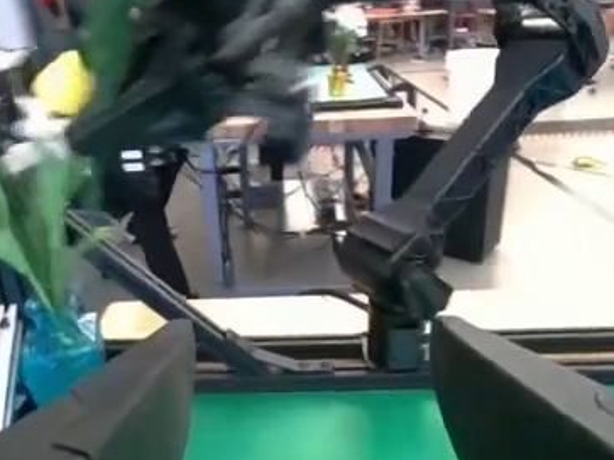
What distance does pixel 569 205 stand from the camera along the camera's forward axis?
315.7 centimetres

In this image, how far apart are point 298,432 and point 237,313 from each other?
0.213 meters

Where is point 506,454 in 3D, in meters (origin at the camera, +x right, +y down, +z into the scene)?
(0.029, 0.033, 0.081)

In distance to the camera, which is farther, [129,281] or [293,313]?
[293,313]

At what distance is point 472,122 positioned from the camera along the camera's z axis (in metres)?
0.516

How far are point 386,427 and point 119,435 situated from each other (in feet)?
1.505

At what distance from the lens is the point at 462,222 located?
2515 mm

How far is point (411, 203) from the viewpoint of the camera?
0.502 meters

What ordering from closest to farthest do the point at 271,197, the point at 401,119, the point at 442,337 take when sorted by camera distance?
the point at 442,337, the point at 401,119, the point at 271,197

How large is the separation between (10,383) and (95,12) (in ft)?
1.188

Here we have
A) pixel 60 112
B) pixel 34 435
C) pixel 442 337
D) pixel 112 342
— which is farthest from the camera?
pixel 112 342

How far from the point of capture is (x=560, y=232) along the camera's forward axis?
2.835 m

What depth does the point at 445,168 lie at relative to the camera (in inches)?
20.00

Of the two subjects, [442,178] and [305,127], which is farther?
[442,178]

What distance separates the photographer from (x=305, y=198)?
3071 mm

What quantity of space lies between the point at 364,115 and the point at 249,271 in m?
0.909

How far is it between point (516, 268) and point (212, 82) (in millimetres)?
2415

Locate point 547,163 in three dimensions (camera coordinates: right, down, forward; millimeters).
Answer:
(1578, -437, 3813)

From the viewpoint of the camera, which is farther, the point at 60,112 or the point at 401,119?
the point at 401,119

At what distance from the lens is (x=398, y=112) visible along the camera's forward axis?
1.764 m

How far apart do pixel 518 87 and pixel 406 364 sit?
0.893 feet

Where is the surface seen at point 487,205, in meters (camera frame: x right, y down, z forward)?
(0.773, -0.103, 2.456)

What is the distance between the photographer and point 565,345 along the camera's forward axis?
0.577 metres
